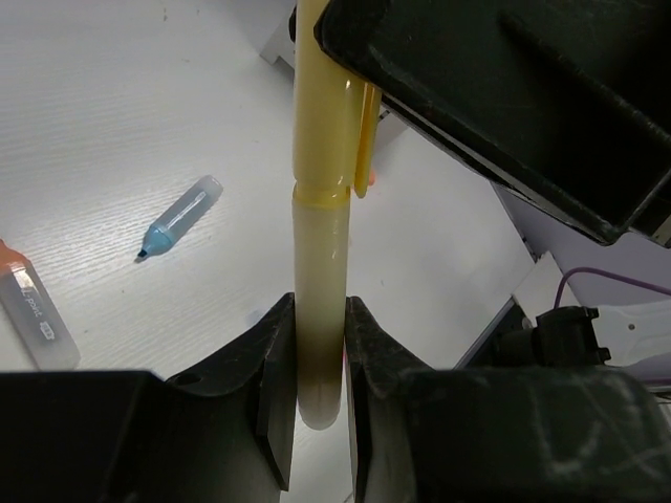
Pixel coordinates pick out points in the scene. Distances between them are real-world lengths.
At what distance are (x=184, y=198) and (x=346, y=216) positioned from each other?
0.30 m

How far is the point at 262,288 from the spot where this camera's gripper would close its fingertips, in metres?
0.25

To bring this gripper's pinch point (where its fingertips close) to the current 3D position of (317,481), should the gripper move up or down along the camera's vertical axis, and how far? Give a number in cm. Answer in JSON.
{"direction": "down", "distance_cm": 18.0}

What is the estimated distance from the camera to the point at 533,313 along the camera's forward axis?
664mm

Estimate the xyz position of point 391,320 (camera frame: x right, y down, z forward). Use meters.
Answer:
(0.061, 0.073, 0.475)

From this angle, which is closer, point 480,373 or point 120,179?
point 480,373

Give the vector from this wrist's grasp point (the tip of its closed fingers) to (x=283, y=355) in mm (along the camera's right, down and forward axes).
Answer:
(-6, 5, -60)

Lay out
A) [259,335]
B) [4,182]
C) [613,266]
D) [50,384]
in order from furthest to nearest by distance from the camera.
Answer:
1. [613,266]
2. [4,182]
3. [259,335]
4. [50,384]

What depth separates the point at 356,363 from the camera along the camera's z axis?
8.5cm

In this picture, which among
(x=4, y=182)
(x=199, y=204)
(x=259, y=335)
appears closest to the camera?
(x=259, y=335)

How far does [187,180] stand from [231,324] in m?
0.14

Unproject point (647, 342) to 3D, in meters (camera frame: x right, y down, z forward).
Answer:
(0.320, 0.088, 0.420)

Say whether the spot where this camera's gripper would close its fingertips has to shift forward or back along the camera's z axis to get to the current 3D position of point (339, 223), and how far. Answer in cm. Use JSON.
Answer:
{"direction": "back", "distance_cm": 5.4}

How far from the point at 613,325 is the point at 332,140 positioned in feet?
1.57

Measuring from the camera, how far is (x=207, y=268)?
36.0cm

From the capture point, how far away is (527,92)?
0.08m

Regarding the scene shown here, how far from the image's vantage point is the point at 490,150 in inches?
3.36

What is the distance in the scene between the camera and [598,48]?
3.21 inches

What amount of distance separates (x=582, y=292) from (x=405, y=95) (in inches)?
32.26

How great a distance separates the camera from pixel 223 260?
373mm

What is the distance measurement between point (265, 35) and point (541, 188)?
505 millimetres

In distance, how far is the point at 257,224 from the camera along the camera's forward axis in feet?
1.33

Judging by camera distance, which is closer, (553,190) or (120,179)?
(553,190)

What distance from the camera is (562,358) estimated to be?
1.539 feet

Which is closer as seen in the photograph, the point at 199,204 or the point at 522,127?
the point at 522,127

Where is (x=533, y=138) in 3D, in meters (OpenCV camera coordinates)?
(0.041, -0.025, 0.086)
